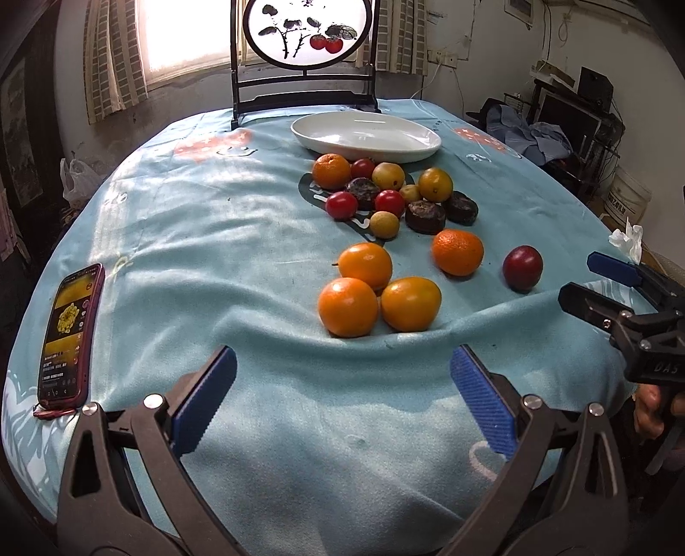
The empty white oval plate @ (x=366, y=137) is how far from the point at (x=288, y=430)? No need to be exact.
47 cm
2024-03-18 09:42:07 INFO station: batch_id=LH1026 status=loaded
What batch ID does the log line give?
The batch ID is LH1026.
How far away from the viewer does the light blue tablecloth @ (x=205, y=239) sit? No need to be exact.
23 cm
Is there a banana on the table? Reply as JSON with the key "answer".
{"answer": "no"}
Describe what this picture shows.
Gripper jaws with blue pads reach over a cloth-covered table holding assorted round fruits, a white plate and a phone, with a cluttered room behind.
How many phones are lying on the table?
There is one phone on the table.
